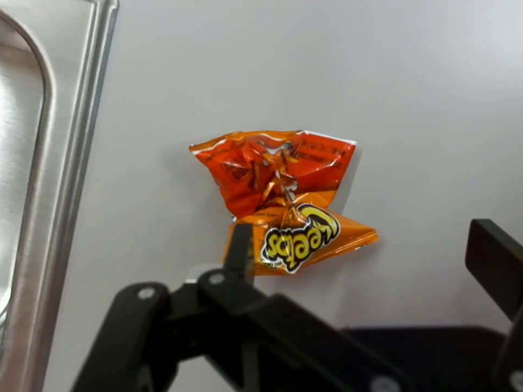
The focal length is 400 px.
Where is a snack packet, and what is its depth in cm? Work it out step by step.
Pixel: (275, 169)
Opposite edges: (267, 131), (310, 264)
Span in pixels = √((310 − 267)² + (264 − 131)²) = 140 px
Real span ≈ 10.3 cm
Distance from the camera = focal length × real span / span in pixels = 400 × 10.3 / 140 = 29.4 cm
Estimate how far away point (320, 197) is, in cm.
30.1
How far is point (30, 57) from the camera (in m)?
0.27
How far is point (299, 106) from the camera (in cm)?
29.8
